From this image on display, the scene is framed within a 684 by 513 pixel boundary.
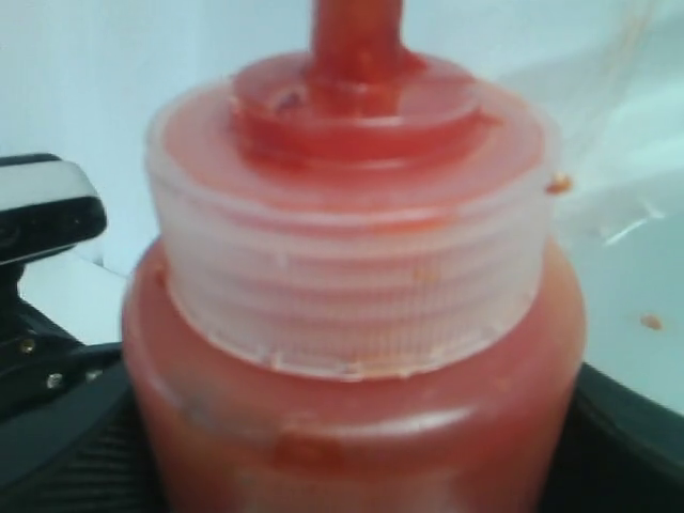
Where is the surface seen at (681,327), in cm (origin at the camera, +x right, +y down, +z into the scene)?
(15.6, 4.3, 24.4)

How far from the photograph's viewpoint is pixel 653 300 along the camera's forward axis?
0.249 meters

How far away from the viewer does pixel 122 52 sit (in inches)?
17.88

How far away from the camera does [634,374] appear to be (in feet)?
0.876

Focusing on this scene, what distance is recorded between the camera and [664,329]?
0.250 meters

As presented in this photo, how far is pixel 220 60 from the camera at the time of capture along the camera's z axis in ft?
1.209

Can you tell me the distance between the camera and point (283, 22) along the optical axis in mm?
312

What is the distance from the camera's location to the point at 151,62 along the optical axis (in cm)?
43.4

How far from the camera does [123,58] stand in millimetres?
455

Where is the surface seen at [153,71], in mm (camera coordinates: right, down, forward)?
(-154, -134, 436)

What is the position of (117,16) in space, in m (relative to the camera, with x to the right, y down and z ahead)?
(-0.185, -0.180, 0.439)

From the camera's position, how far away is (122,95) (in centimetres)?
47.5
